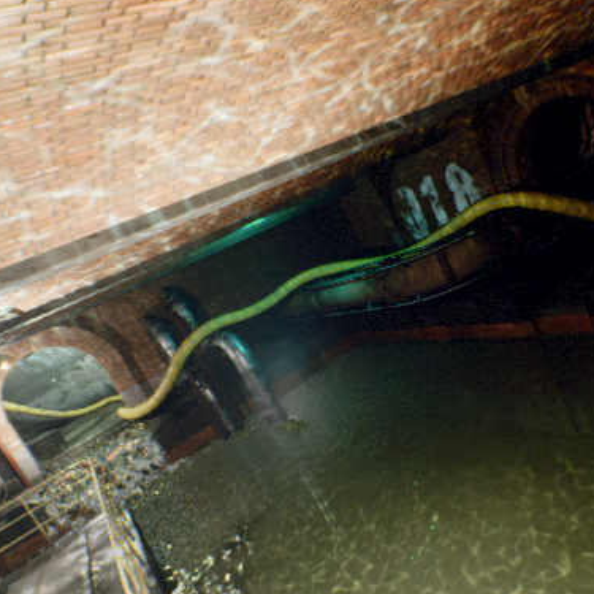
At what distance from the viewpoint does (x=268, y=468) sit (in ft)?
56.7

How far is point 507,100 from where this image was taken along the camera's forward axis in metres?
12.3

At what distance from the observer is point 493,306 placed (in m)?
12.9

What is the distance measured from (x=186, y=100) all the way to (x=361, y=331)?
16.8 metres

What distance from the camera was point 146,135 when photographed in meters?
3.89

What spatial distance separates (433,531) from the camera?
1368cm

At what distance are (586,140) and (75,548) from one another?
57.0ft

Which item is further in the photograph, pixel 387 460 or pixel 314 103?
pixel 387 460

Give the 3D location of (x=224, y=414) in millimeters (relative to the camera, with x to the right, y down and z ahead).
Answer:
(-2226, 3864, 16956)

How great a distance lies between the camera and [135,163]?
13.8 feet

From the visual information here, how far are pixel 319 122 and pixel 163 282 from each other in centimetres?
1553

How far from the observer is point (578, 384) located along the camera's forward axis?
11856 millimetres

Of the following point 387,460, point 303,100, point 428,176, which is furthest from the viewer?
point 387,460

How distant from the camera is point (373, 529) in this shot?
50.1ft

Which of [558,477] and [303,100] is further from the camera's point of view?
[558,477]

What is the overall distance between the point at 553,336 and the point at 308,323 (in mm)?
11350

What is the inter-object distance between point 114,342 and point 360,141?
15.1 m

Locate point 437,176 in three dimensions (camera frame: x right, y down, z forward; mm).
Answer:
(4566, -3803, 15763)

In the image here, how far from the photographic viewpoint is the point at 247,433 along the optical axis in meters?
17.1

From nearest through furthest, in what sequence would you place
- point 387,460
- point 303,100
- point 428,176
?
point 303,100
point 428,176
point 387,460

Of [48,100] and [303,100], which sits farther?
[303,100]

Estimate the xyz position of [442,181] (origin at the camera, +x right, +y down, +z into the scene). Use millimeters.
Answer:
(4696, -3638, 15671)

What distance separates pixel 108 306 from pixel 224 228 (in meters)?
10.0
